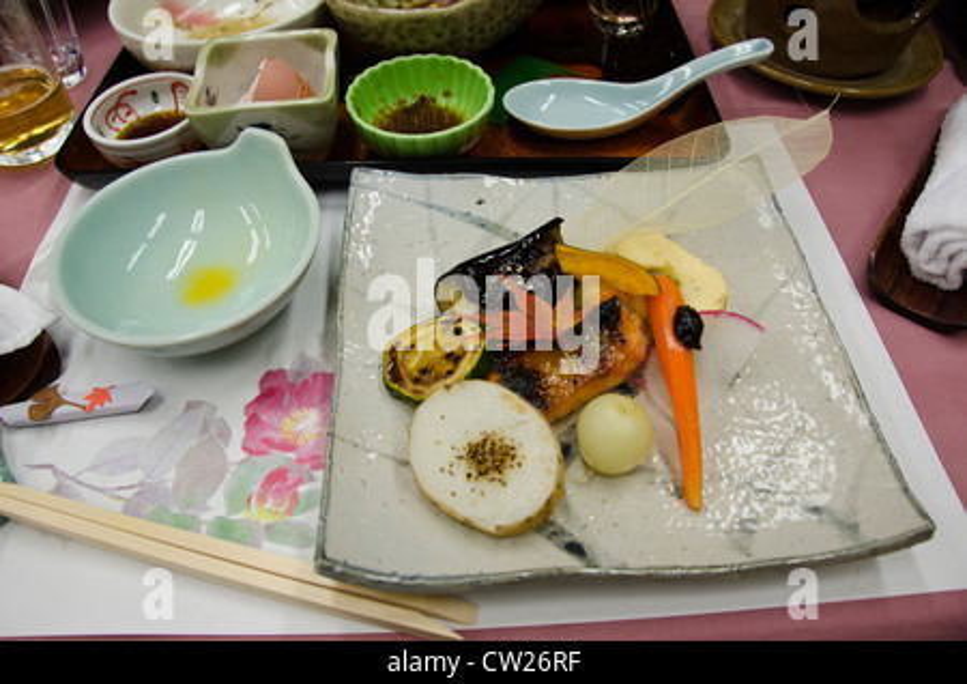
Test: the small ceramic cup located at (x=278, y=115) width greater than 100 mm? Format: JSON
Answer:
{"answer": false}
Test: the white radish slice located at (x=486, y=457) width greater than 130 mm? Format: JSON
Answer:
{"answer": false}
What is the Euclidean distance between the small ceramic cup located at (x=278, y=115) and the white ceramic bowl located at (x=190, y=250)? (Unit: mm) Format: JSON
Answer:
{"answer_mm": 76}
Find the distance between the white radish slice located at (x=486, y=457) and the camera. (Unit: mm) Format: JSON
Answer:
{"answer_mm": 283}
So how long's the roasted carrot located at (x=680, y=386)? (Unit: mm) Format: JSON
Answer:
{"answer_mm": 91}
